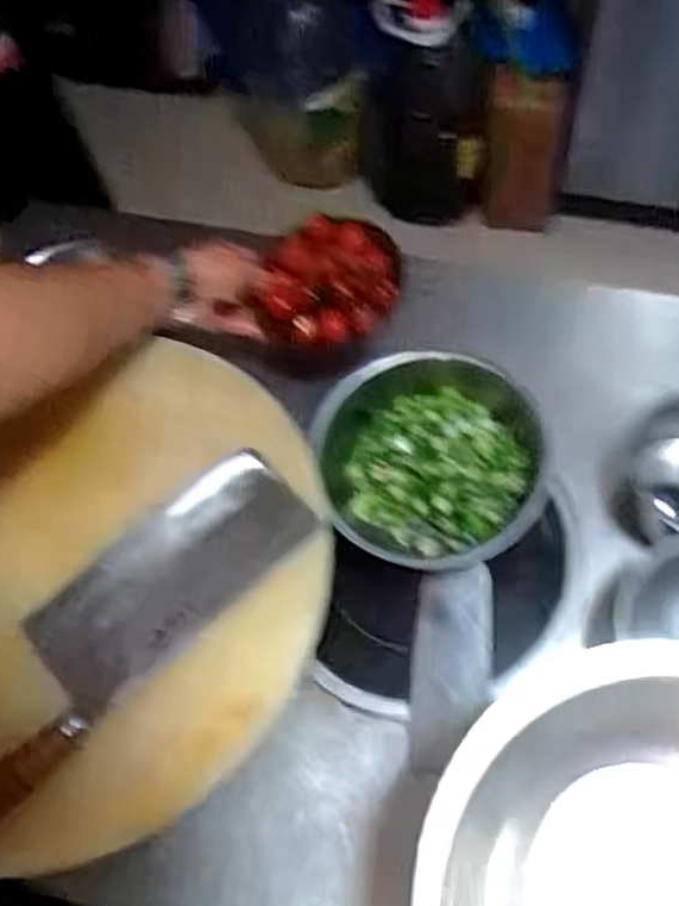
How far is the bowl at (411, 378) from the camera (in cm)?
76.2
